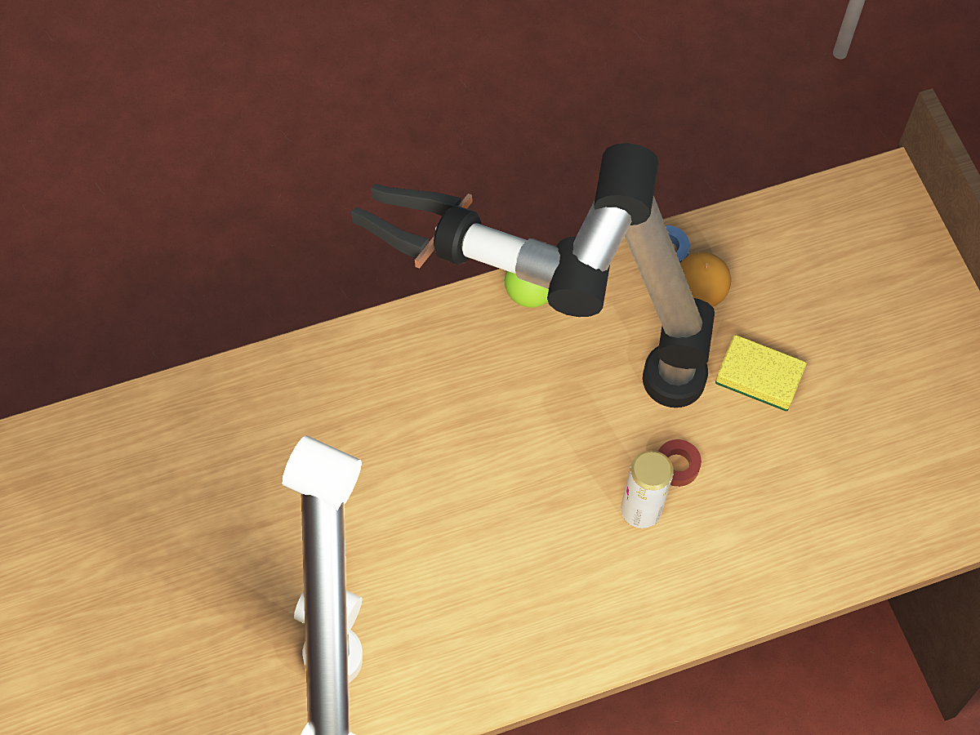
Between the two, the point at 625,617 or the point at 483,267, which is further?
the point at 483,267

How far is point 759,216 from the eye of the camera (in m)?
2.85

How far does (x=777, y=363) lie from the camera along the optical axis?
8.900 feet

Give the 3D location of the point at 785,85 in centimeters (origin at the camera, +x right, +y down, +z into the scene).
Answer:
(57.4, -54.9, 399.5)

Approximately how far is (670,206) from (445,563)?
143.4cm

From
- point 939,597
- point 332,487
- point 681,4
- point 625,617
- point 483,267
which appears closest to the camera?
point 332,487

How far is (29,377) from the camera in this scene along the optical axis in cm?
365.5

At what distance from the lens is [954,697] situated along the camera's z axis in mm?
3362

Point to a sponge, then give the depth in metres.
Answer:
(760, 372), 2.706 metres

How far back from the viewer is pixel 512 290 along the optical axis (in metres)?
2.73

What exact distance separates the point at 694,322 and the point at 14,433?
0.89 metres

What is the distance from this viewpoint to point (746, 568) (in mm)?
2613

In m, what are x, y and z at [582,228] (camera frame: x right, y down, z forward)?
(0.105, -0.157, 2.321)

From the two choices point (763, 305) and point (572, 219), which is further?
point (572, 219)

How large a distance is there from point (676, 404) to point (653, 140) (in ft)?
4.34

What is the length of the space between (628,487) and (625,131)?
4.933 feet

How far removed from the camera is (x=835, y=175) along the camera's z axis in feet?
9.45

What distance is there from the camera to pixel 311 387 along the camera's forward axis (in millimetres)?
2702
